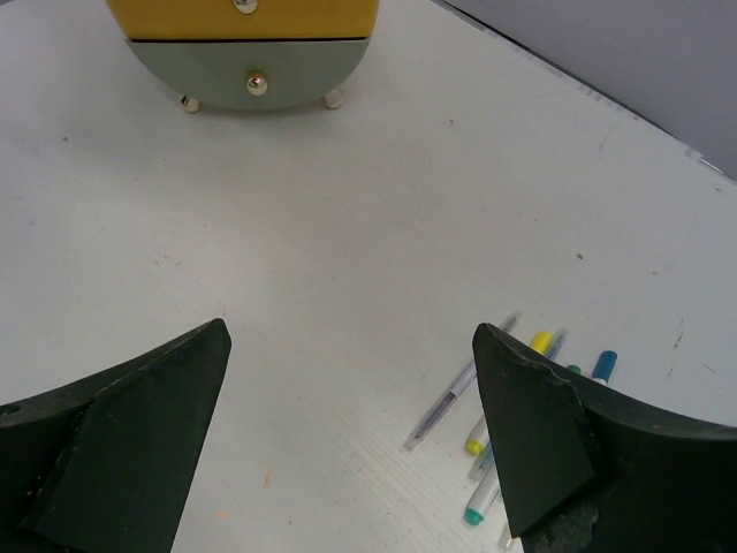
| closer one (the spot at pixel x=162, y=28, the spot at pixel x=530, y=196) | the spot at pixel x=162, y=28 |
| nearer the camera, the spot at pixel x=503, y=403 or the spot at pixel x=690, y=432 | the spot at pixel x=690, y=432 |
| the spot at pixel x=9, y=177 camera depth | 16.9 inches |
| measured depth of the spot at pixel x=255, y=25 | 15.4 inches |
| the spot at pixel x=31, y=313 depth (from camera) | 14.4 inches |
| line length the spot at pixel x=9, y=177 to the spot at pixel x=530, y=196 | 20.3 inches |
